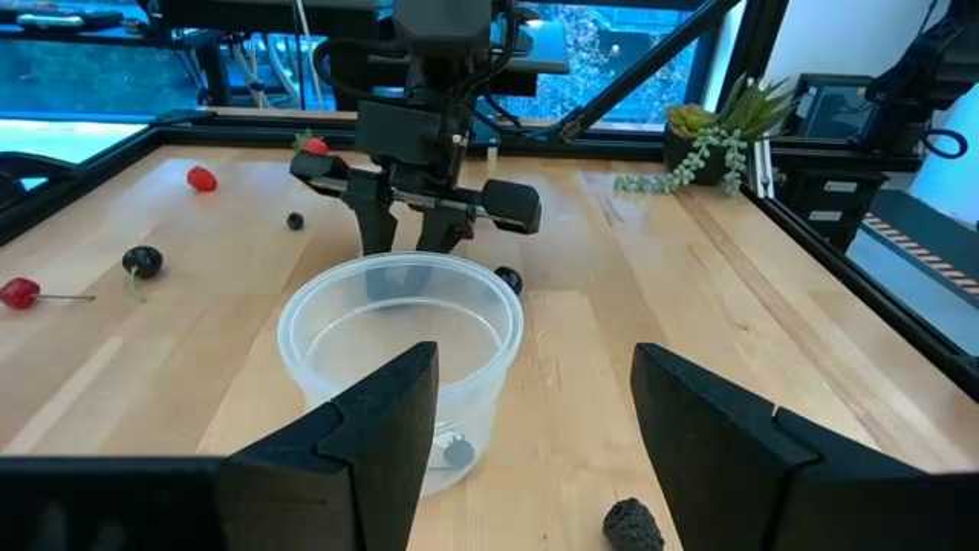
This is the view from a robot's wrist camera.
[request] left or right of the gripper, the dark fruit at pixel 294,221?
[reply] left
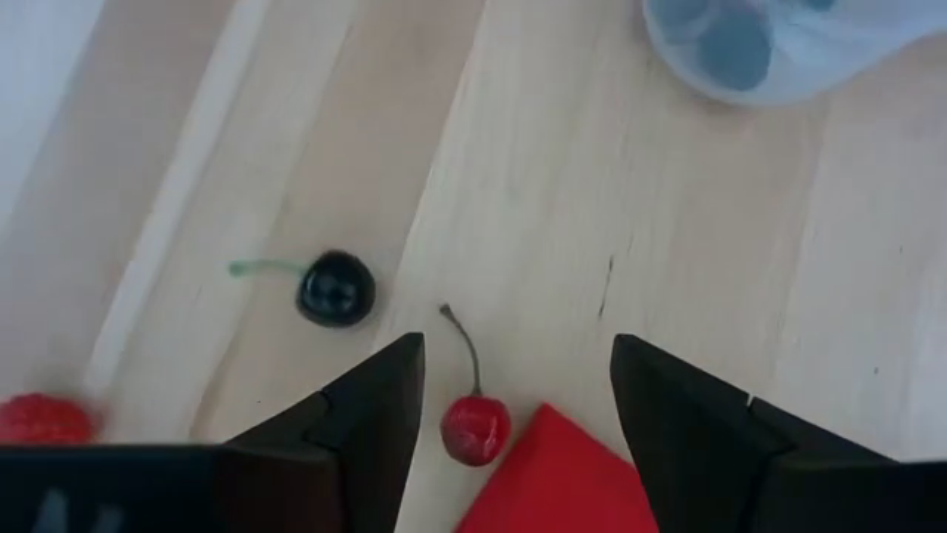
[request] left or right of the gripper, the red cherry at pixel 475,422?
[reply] left
